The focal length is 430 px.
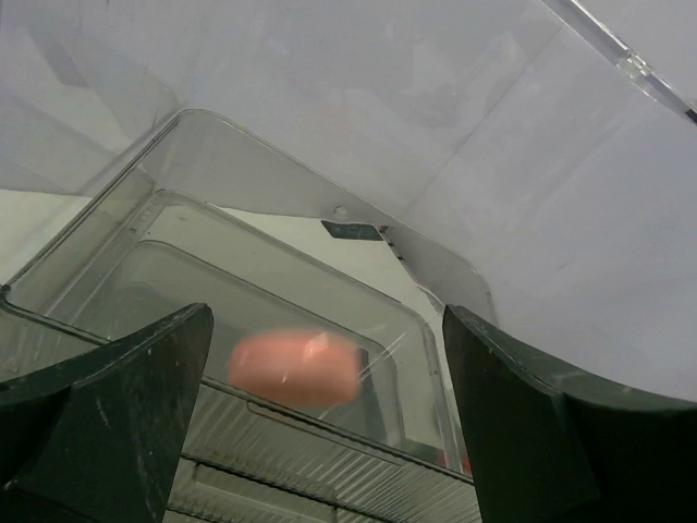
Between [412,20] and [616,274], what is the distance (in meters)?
0.374

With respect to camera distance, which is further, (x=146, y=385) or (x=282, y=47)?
(x=282, y=47)

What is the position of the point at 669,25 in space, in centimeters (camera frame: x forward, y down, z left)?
(47.0, -26.6, -36.4)

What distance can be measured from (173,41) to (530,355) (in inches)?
14.33

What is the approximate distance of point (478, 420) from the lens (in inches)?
4.30

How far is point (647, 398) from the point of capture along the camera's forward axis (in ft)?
0.222

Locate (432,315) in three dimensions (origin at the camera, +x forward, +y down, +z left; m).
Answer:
(0.584, 0.068, -0.126)

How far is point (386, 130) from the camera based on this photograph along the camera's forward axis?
21.31 inches

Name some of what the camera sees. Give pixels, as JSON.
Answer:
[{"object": "blurred pink compact", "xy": [296, 367]}, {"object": "clear box", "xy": [272, 218]}]

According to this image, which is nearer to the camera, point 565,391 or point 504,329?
point 565,391

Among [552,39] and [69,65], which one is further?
[552,39]

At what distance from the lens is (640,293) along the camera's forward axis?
0.491 meters

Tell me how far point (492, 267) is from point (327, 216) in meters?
0.249

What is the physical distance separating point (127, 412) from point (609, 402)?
0.093 metres

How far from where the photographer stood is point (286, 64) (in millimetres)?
407

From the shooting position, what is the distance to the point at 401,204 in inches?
27.19

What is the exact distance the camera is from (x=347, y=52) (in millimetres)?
424

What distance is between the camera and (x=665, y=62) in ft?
1.550
